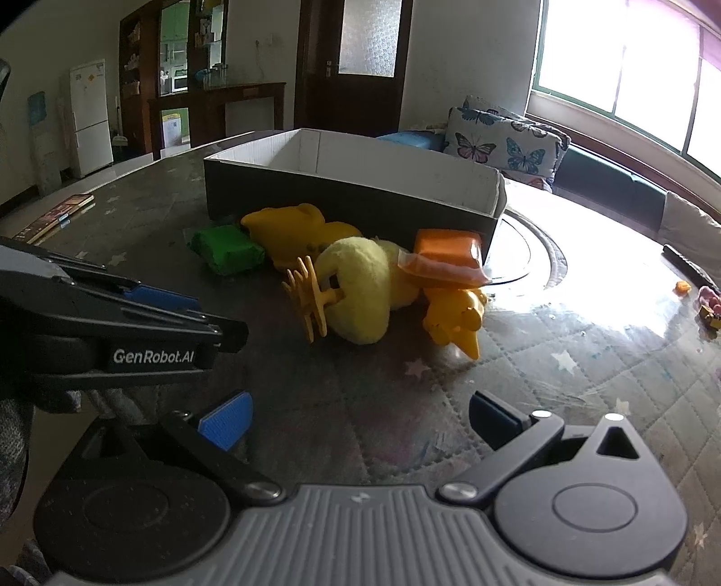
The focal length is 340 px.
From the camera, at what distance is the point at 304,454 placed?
0.15 m

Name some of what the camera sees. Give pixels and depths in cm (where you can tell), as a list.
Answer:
- small orange toy [455,315]: 19.1 cm
- orange packet [445,257]: 18.9 cm
- green block [225,248]: 23.7 cm
- pale yellow plush ring [360,288]
- yellow rubber toy [288,230]: 24.0 cm
- dark open box [342,198]: 24.7 cm

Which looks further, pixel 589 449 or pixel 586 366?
pixel 586 366

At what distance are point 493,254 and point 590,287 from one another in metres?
0.12

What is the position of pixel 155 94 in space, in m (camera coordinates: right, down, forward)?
(-2.710, -2.890, 3.066)

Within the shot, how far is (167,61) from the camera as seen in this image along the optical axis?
114.86 inches

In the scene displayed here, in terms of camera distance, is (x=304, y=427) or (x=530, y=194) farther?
(x=530, y=194)

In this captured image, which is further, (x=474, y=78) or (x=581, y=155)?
(x=474, y=78)

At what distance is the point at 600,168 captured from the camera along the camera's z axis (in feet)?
4.45

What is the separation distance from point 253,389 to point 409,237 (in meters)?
0.16

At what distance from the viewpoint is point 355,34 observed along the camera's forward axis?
192.2cm

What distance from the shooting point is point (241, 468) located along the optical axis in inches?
2.47

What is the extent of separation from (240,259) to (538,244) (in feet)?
1.09

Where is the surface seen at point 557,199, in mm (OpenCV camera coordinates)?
(375, -219, 536)

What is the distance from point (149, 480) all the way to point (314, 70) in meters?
2.81

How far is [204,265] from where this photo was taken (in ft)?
0.87

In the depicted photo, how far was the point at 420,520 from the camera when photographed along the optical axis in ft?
0.16

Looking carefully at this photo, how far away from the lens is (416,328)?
0.742ft
